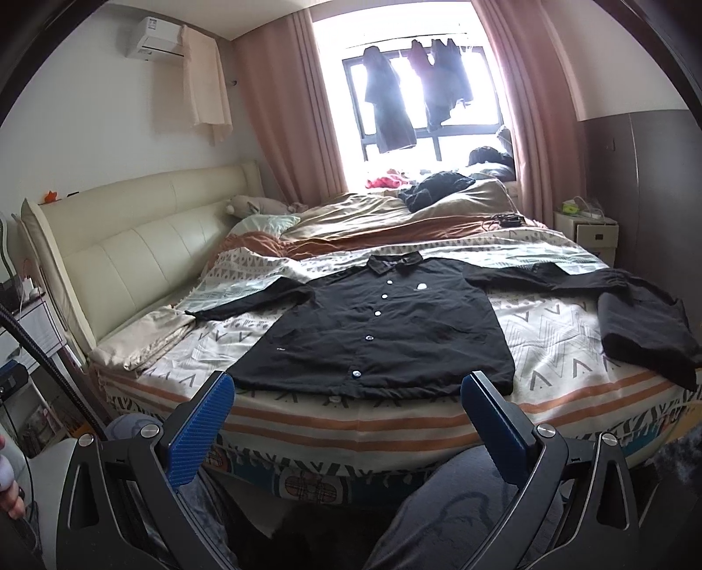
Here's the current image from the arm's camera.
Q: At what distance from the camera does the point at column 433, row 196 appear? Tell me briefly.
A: 1.41 meters or so.
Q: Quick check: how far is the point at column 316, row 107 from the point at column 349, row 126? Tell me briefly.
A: Approximately 0.97 meters.
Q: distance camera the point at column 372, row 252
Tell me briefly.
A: 1.08 meters.
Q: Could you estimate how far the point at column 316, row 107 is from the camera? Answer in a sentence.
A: The depth is 1.61 meters.
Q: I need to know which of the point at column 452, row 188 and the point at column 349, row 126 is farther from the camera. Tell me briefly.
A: the point at column 349, row 126
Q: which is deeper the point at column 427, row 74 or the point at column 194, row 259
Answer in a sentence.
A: That would be the point at column 427, row 74.
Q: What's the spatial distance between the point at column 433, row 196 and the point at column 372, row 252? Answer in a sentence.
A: They're about 0.63 meters apart.
